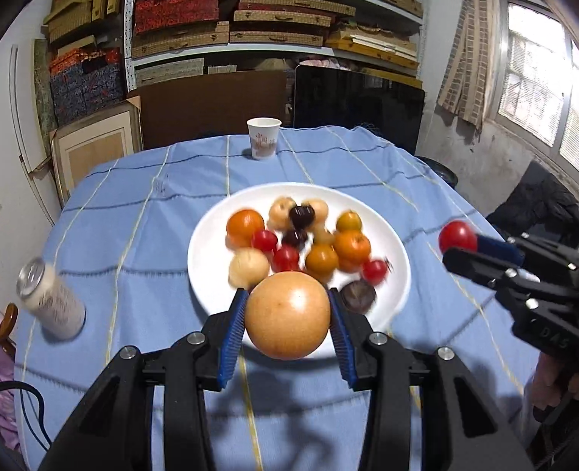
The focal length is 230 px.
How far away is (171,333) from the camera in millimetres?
202

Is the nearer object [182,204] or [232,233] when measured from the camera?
[232,233]

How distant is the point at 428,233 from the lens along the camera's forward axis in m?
0.35

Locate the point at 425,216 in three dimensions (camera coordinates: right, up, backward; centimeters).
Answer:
(25.2, 3.5, -38.0)

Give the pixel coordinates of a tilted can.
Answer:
(49,298)

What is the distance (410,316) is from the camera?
0.23m

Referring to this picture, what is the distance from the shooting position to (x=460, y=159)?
1228mm

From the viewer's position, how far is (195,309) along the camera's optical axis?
0.746ft

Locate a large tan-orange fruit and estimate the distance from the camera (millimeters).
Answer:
(288, 315), 95 millimeters

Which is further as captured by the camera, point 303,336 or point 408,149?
point 408,149

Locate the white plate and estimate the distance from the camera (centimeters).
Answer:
(210,249), 26.5 centimeters

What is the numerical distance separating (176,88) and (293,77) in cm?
64.6

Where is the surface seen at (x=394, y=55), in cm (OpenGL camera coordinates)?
(69.7, 118.3, -107.0)

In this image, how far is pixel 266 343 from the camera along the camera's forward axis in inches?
3.71

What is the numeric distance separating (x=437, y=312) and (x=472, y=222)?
0.26 m

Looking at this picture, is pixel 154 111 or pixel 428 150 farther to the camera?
pixel 428 150

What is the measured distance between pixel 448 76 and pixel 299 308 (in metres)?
1.77

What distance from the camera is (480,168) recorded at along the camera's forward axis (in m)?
1.09

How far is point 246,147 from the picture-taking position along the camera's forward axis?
53.5cm

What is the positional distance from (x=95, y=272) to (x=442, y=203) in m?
0.62
